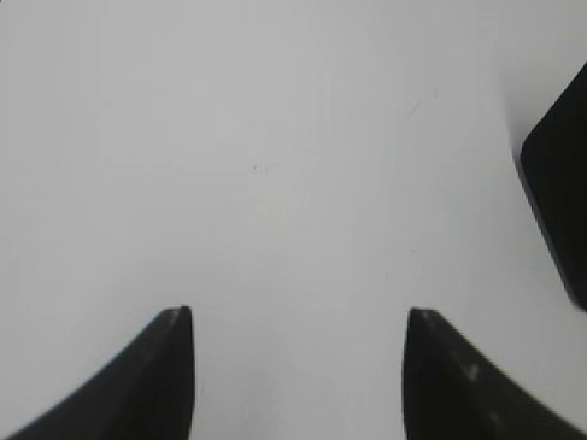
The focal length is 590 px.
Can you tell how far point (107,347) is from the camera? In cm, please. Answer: 30.3 centimeters or so.
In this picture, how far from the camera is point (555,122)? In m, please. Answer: It's roughly 0.379 meters from the lens.
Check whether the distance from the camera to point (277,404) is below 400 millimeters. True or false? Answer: True
